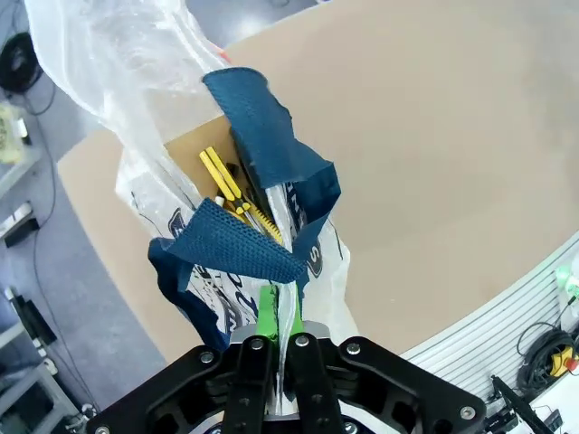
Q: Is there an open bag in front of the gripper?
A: Yes, an open bag sits just in front of the gripper.
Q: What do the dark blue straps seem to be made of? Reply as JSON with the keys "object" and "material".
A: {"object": "dark blue straps", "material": "woven fabric"}
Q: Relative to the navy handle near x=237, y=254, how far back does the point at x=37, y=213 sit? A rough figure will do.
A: about 1158 mm
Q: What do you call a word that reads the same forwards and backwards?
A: A palindrome
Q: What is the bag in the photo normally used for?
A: Carrying and holding things
